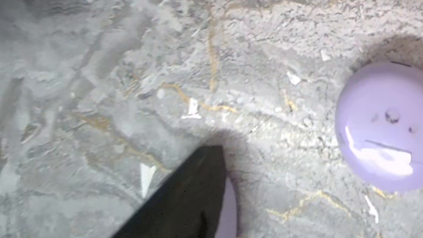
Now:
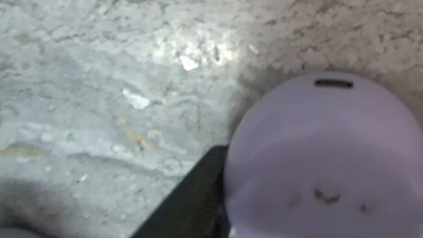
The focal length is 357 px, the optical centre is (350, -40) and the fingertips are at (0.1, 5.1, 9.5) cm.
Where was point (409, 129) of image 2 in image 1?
out of view
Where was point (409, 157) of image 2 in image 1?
out of view
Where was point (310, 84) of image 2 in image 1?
[386, 63]
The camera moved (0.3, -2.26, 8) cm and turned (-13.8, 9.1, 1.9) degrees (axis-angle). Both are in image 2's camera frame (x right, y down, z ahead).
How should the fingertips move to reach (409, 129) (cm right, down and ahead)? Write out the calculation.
Same point in image 1: out of view, so can't triangulate
Depth ≈ 8.0 cm
Right of the camera ≈ 1.3 cm
Down from the camera ≈ 3.5 cm
Offset = (right, down, depth) - fingertips = (1.3, 3.5, 8.0) - (0.1, 5.1, 9.5) = (1.2, -1.6, -1.5) cm
Would the fingertips close on that exact spot? no
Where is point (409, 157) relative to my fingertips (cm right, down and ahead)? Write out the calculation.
Same point in image 1: out of view, so can't triangulate
Depth ≈ 7.6 cm
Right of the camera ≈ 1.3 cm
Down from the camera ≈ 3.9 cm
Offset = (right, down, depth) - fingertips = (1.3, 3.9, 7.6) - (0.1, 5.1, 9.5) = (1.2, -1.2, -1.9) cm
Would the fingertips close on that exact spot? no
